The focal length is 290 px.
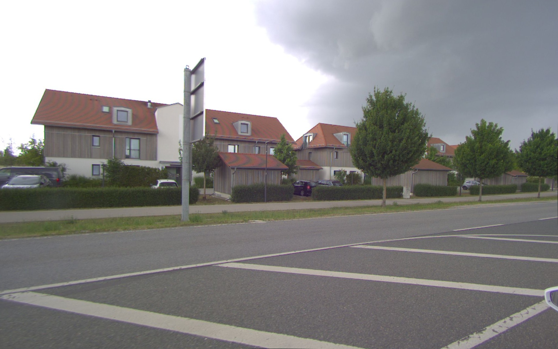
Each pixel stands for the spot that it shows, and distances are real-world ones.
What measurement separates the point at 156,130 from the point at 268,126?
50.6 feet

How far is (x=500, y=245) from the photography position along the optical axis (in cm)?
638

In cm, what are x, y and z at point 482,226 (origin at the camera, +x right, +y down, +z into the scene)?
(616, 148, 876)

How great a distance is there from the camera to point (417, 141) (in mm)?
18033

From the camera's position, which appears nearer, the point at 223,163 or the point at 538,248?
the point at 538,248

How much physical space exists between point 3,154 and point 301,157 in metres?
33.6

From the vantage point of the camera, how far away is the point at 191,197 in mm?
18650

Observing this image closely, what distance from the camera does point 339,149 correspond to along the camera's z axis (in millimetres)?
44981

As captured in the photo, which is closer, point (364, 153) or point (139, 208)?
point (139, 208)

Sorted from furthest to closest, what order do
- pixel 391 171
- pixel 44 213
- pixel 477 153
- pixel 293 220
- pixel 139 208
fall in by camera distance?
pixel 477 153 > pixel 391 171 > pixel 139 208 > pixel 44 213 > pixel 293 220

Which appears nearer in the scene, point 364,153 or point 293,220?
point 293,220

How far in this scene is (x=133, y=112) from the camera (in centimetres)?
3262

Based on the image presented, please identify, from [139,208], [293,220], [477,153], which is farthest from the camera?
[477,153]

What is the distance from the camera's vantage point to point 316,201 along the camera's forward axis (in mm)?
20731

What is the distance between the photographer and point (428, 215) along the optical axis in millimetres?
11089

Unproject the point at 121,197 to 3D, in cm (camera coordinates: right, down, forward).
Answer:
(-927, 116, 1660)

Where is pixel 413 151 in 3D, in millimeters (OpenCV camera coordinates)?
(7946, -1470, 17196)

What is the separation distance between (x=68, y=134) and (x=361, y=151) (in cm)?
2779

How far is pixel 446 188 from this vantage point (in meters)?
32.5

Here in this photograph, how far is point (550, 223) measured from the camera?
963 cm

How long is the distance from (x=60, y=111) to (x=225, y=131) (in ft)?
54.6

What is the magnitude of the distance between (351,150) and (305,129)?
105ft

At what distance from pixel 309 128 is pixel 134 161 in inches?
1137
